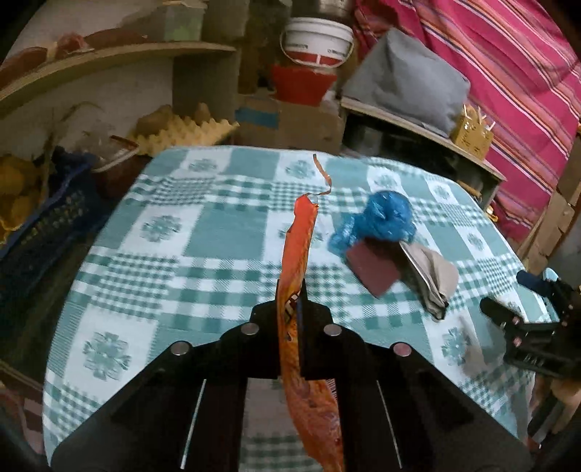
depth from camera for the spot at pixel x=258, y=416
The depth is 10.9 cm.
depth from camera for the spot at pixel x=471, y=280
The depth is 22.6 cm.
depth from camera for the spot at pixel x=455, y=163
The depth is 79.9 cm.
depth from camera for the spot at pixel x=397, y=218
The depth is 16.8 cm.
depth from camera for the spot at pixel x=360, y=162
The depth is 38.7 cm.
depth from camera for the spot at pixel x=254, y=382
The depth is 12.8 cm.
